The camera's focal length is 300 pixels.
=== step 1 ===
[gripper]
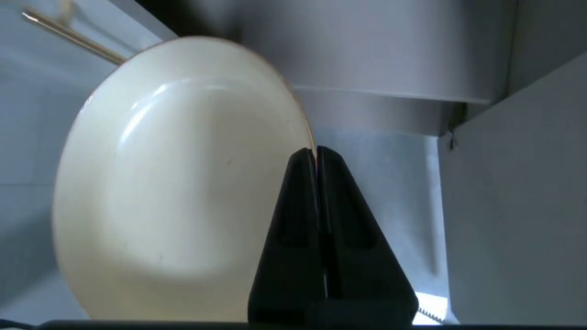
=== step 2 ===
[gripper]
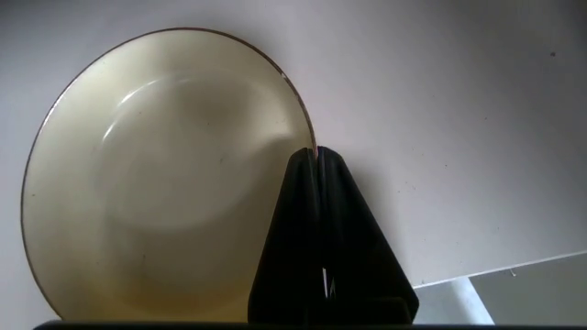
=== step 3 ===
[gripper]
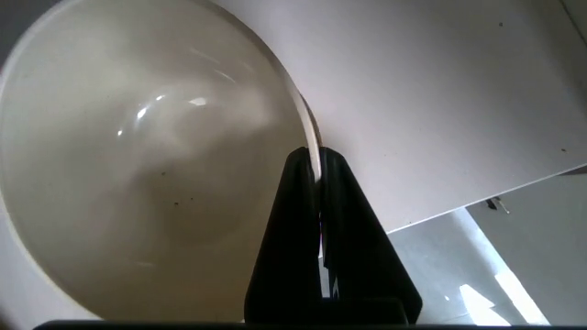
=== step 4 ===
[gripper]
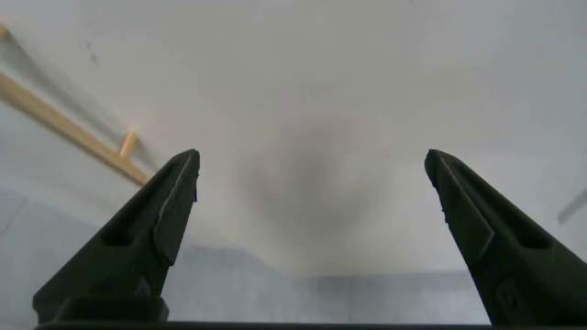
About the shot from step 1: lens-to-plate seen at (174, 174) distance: 19.7 centimeters
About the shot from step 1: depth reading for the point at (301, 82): 49.5 centimeters
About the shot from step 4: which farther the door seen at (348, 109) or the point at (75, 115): the point at (75, 115)
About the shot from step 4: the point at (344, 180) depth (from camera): 34.6 centimeters
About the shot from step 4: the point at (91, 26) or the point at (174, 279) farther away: the point at (174, 279)
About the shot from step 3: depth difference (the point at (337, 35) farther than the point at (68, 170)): 4.2 centimeters
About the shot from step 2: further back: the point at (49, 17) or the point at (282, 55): the point at (49, 17)
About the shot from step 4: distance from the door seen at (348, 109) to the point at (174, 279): 82.1 centimeters
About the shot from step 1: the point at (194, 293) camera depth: 17.5 centimeters
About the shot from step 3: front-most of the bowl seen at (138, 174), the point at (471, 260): the bowl seen at (138, 174)
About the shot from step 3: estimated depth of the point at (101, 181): 17.4 centimeters
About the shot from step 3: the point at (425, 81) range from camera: 19.1 centimeters
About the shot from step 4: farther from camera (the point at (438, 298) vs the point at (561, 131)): the point at (438, 298)
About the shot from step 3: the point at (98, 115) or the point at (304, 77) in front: the point at (98, 115)
